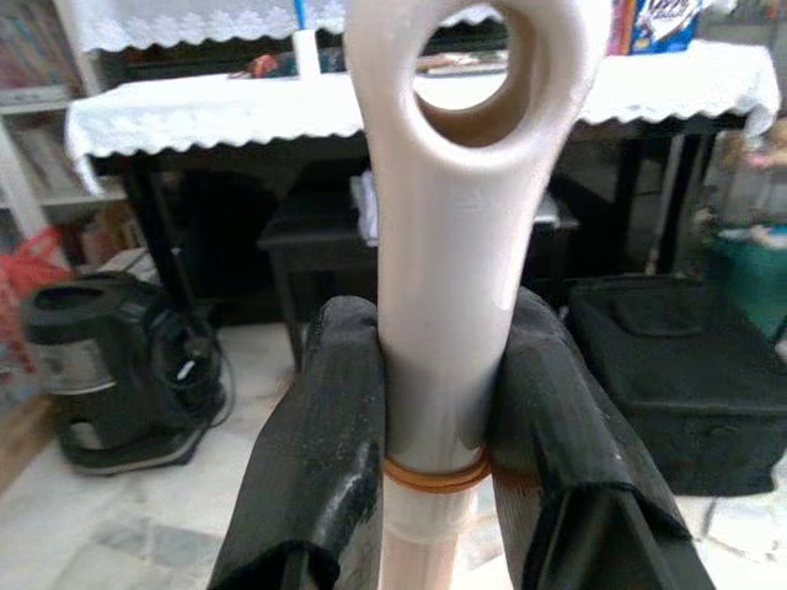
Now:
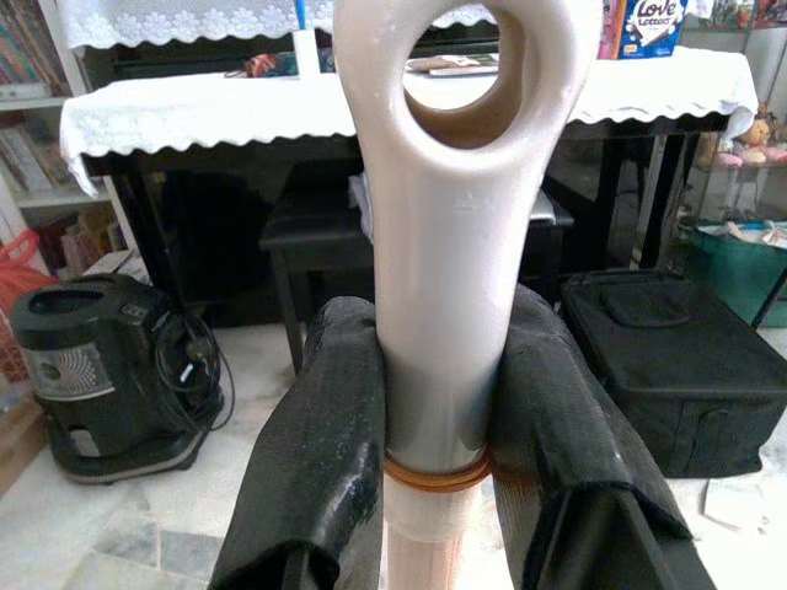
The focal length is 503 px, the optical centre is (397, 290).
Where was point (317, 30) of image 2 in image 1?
[320, 30]
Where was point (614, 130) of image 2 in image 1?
[623, 130]
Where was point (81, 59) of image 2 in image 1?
[95, 62]
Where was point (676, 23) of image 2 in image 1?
[692, 17]
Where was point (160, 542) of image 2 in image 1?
[153, 536]
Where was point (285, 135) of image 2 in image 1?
[283, 136]
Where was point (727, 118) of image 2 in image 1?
[746, 116]
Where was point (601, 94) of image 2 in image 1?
[609, 91]
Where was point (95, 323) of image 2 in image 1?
[94, 320]
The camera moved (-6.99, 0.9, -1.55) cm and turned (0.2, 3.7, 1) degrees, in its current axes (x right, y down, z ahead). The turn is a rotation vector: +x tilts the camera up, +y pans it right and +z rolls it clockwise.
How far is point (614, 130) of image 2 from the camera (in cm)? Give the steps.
In image 1: (623, 130)
Lens distortion: small
With the camera's turn undone = (623, 130) rotated by (-0.2, -3.7, -1) degrees = (582, 133)
Parallax in x = 582 − 614 = -32 px
Pixels from centre = 582 − 397 = 185 px
Depth = (focal length × move right − pixels from centre × move ahead) / parallax = (503 × (-6.99) − 185 × (-1.55)) / (-32) = (-3515.97 − (-286.75)) / (-32) = -3229.22 / (-32) = 100.9 cm
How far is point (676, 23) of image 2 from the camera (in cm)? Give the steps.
In image 1: (692, 17)
Lens distortion: small
With the camera's turn undone = (692, 17) rotated by (-0.2, -3.7, -1) degrees = (645, 24)
Parallax in x = 645 − 676 = -31 px
Pixels from centre = 645 − 397 = 248 px
Depth = (focal length × move right − pixels from centre × move ahead) / parallax = (503 × (-6.99) − 248 × (-1.55)) / (-31) = (-3515.97 − (-384.4)) / (-31) = -3131.57 / (-31) = 101.0 cm
